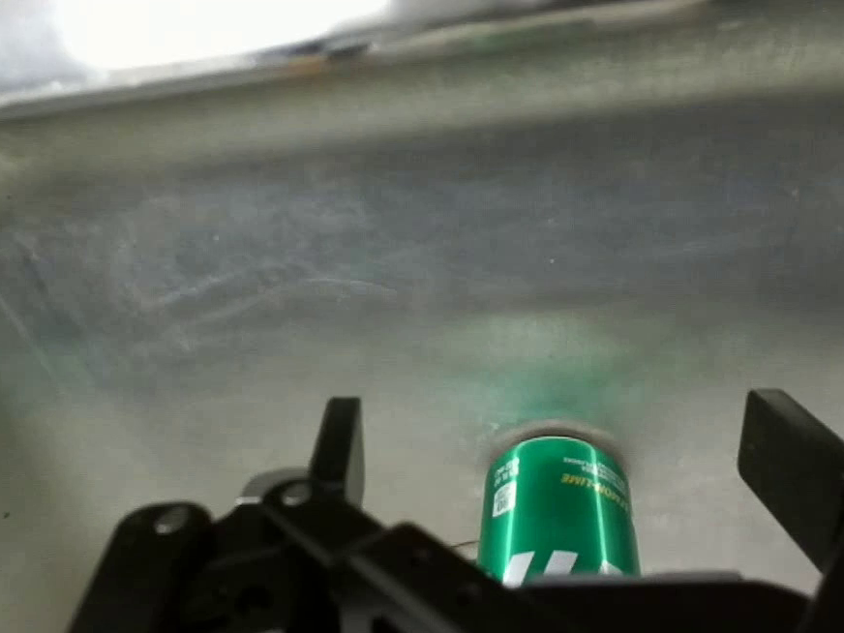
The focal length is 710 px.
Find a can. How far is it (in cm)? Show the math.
Location: (557, 509)
Edges: (483, 509), (630, 495)
Size in the image = sqrt((630 - 483)**2 + (509 - 495)**2) = 148 px
Physical size ~ 4.9 cm
Distance = focal length * physical size / size in the image = 710 * 4.9 / 148 = 23.5 cm
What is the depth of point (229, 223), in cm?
23.0
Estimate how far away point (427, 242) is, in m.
0.225
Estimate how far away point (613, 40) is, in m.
0.186
